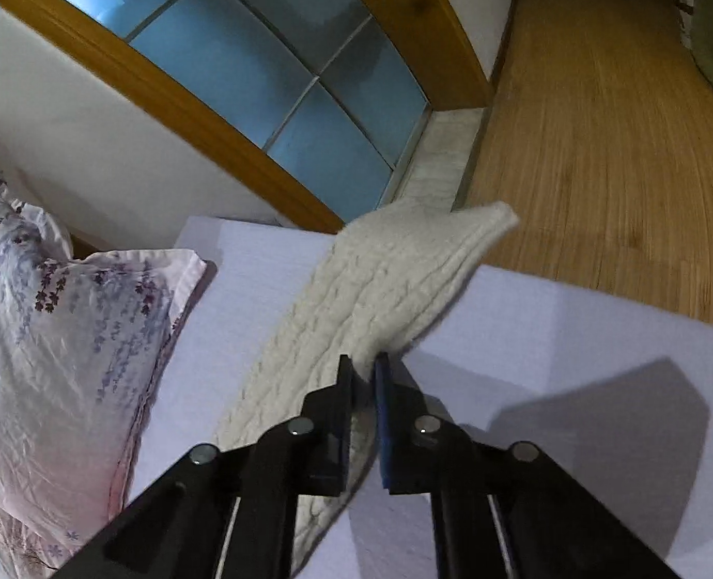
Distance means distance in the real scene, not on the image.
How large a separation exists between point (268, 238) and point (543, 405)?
199 millimetres

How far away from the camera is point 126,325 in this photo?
8.37 inches

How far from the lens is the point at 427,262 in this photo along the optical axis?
5.30 inches

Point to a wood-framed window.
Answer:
(261, 53)

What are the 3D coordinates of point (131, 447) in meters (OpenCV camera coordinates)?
(-0.226, 0.158, 0.229)

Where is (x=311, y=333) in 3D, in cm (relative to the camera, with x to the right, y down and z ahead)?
(-2.3, 2.2, 15.8)

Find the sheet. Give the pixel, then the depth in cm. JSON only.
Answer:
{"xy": [572, 353], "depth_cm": 9.7}

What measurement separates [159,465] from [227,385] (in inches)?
4.93

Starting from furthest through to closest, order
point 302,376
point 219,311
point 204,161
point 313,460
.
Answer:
point 204,161
point 219,311
point 302,376
point 313,460

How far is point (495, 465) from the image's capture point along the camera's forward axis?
0.06 m

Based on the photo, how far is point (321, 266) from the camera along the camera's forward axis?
0.558 feet

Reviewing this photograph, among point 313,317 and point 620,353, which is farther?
point 313,317

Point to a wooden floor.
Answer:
[623,130]

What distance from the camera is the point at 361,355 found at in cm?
13.2

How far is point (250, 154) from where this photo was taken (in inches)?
16.23

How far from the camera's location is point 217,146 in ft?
1.22

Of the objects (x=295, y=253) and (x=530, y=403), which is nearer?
(x=530, y=403)

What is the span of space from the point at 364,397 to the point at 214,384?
0.425 ft

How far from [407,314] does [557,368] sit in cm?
6.6

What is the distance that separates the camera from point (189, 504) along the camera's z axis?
5.0cm
